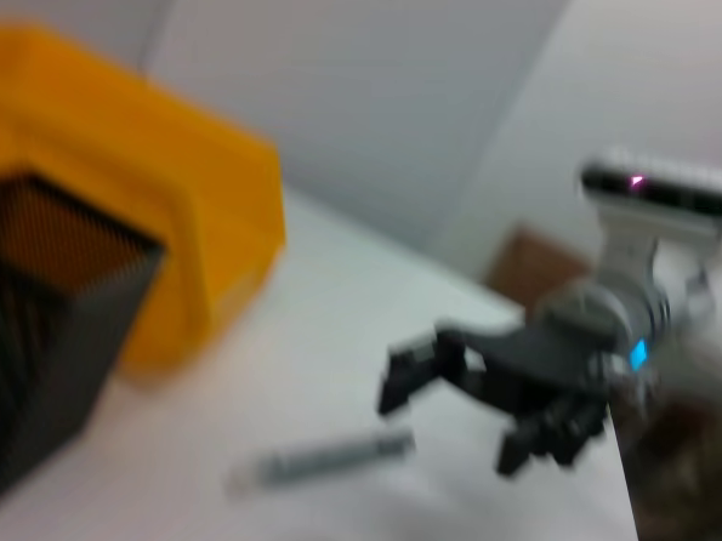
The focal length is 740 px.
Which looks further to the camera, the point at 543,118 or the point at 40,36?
the point at 543,118

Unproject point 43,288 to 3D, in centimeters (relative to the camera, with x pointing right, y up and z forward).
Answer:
(-10.3, -0.6, 24.3)

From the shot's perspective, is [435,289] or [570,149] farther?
[570,149]

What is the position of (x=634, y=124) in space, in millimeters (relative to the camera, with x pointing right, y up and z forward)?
(664, 357, 1812)

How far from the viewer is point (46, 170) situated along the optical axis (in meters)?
0.364

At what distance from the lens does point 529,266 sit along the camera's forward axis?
2242mm

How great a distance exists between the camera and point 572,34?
1740 mm

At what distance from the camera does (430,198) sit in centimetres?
91.3

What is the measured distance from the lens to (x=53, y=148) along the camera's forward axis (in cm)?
35.8

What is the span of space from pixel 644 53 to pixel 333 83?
115.7cm

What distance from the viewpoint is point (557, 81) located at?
5.989ft

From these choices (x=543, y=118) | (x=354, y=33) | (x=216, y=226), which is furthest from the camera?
(x=543, y=118)

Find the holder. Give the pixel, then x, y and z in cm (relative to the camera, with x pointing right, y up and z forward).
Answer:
(43, 324), at (-10.6, -1.8, 24.9)

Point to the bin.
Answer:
[138,251]

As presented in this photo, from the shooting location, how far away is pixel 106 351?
315 mm

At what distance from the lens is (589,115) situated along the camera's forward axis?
6.020ft

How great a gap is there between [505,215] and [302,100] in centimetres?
137.7

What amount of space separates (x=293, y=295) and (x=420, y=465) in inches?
6.68

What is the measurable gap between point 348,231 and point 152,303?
351 millimetres
